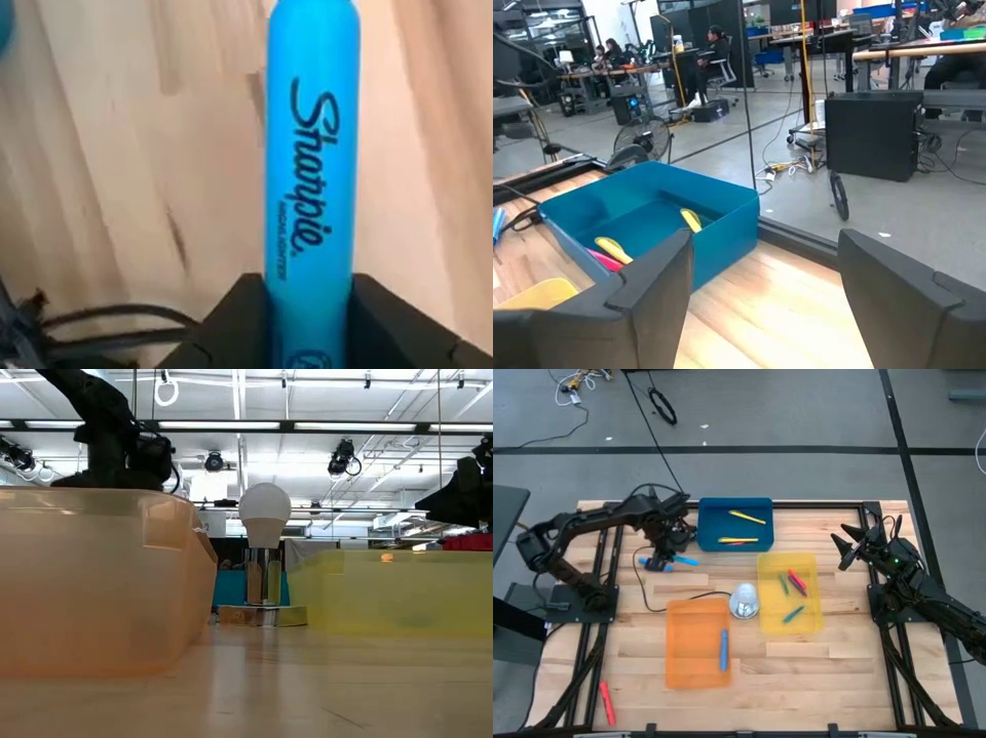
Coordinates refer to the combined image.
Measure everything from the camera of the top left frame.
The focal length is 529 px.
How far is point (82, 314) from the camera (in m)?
0.17
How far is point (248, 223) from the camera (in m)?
0.18
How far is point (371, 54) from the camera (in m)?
0.18
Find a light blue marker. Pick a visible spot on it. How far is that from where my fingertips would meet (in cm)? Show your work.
Where the fingertips would meet: pixel (309, 303), depth ~ 11.0 cm
Light blue marker: pixel (304, 158), depth ~ 8.7 cm
Forward = object depth - fingertip depth = 8.7 - 11.0 = -2.3 cm
Right of the fingertips ~ -0.3 cm
Down from the fingertips ~ -2.8 cm
Total distance = sqrt(forward**2 + right**2 + down**2) = sqrt((-2.3)**2 + (-0.3)**2 + (-2.8)**2) = 3.6 cm
